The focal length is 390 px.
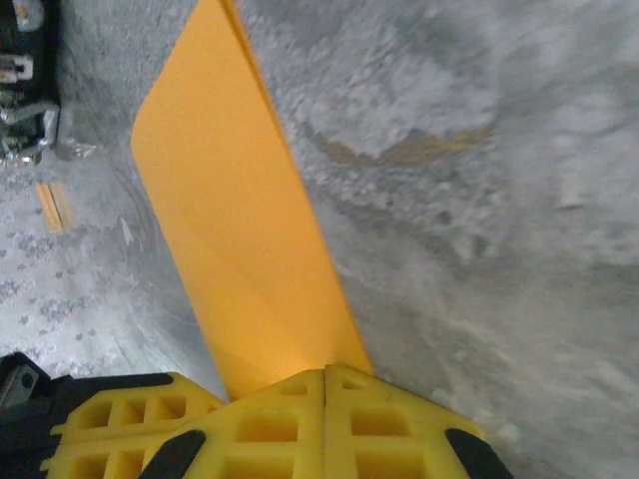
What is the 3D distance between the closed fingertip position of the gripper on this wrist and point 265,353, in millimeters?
32

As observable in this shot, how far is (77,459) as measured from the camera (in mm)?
119

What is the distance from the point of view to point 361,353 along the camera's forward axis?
0.085 metres

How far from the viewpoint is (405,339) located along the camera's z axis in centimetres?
7.4

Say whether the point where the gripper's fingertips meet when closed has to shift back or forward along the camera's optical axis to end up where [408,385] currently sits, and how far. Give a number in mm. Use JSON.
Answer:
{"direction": "back", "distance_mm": 17}

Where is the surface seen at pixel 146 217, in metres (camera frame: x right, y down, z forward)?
(-0.085, -0.011, 0.190)

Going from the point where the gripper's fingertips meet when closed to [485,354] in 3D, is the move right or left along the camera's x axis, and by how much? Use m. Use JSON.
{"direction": "right", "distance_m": 0.025}

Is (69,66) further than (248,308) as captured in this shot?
Yes

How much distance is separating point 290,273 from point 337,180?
0.096ft

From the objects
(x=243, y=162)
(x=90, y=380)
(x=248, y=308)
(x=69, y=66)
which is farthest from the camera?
(x=69, y=66)

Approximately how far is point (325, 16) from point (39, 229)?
2.489 feet

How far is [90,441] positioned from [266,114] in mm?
118

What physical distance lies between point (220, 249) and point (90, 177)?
0.675 ft

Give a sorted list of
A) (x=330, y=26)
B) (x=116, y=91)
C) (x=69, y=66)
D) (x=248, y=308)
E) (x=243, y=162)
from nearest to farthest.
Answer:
(x=330, y=26) < (x=243, y=162) < (x=248, y=308) < (x=116, y=91) < (x=69, y=66)

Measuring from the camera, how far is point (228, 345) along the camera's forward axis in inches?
5.58

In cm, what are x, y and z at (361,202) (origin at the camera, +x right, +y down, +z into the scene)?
(0.8, -0.7, 7.3)

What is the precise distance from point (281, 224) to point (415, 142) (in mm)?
42

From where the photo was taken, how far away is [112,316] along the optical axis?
1.224 ft

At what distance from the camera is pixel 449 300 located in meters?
0.063

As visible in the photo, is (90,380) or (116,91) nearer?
(90,380)

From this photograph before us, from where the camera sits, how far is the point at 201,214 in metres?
0.128

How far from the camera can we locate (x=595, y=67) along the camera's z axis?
0.134ft

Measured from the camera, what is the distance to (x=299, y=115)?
0.264 ft

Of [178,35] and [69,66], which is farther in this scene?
[69,66]

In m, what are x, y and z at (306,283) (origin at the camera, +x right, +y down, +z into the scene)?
(-0.003, 0.010, 0.091)

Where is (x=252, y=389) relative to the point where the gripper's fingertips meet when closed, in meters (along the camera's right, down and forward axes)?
(-0.025, 0.017, 0.042)

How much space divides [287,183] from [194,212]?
0.184 ft
